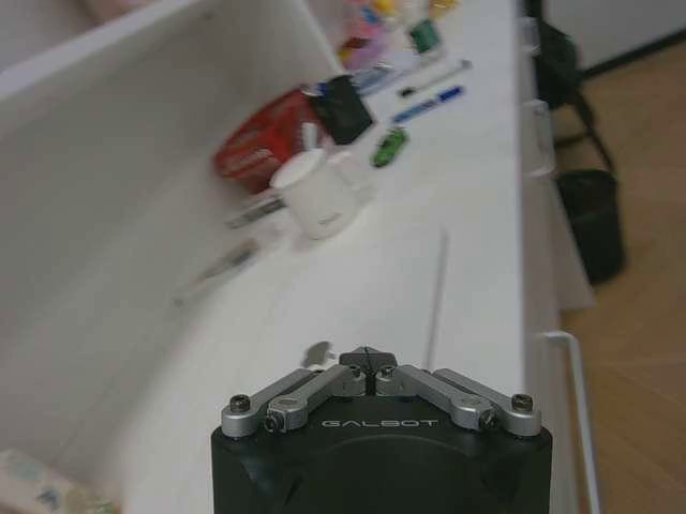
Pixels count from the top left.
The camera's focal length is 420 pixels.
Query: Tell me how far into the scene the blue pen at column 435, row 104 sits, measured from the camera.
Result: 72.5 cm
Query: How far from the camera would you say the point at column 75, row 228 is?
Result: 62.0 cm
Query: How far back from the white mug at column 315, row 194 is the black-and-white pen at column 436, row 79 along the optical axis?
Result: 26.6 cm
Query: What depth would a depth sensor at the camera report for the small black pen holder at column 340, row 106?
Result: 77.9 cm
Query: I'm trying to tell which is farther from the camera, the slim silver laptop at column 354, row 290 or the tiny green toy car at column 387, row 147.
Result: the tiny green toy car
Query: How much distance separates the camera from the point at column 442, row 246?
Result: 42.0 cm
